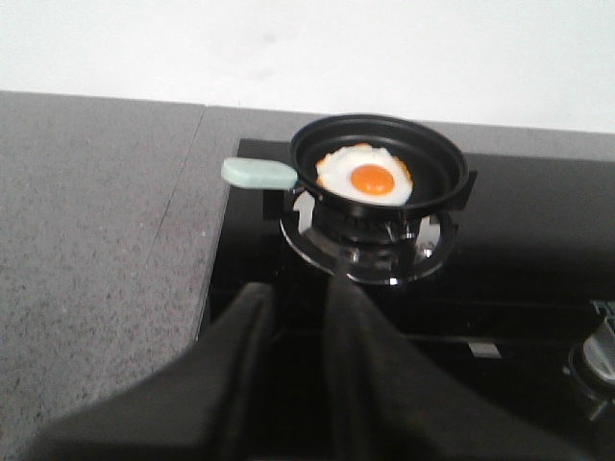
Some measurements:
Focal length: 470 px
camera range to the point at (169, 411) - 6.3 centimeters
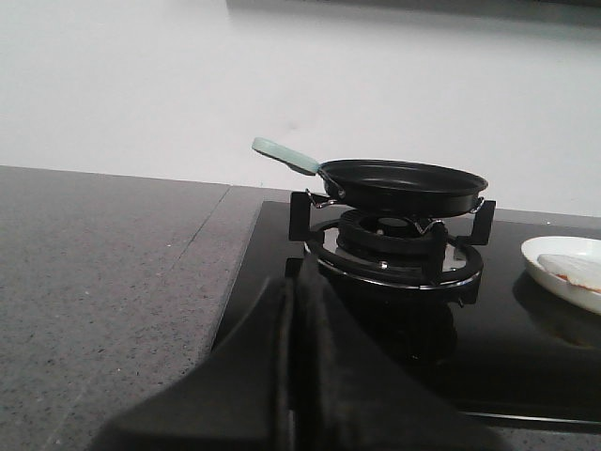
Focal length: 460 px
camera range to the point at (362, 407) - 6.3 centimeters
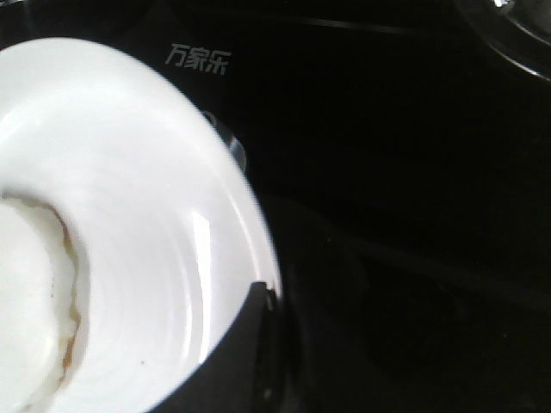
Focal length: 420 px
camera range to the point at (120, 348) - 13.8 centimeters
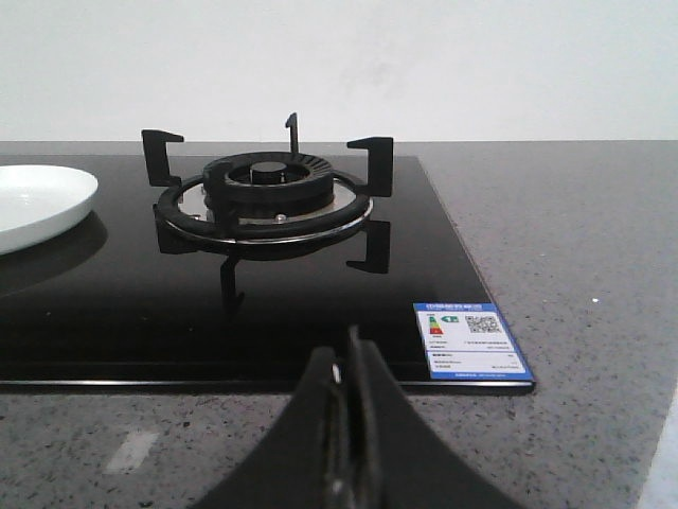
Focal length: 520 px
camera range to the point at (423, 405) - 22.9 centimeters
